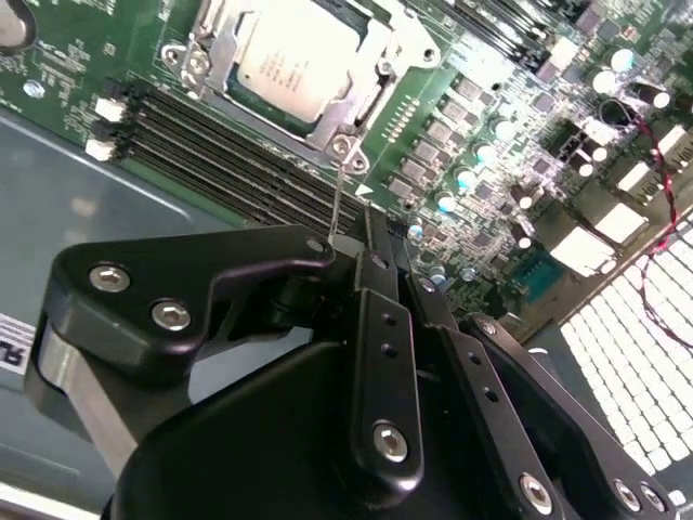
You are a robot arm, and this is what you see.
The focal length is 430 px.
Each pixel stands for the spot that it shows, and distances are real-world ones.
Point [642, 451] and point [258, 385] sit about 0.141 m from each other.
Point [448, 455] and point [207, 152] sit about 0.176 m from each other.
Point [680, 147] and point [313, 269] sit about 0.169 m from each other.
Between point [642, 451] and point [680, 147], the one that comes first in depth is point [642, 451].
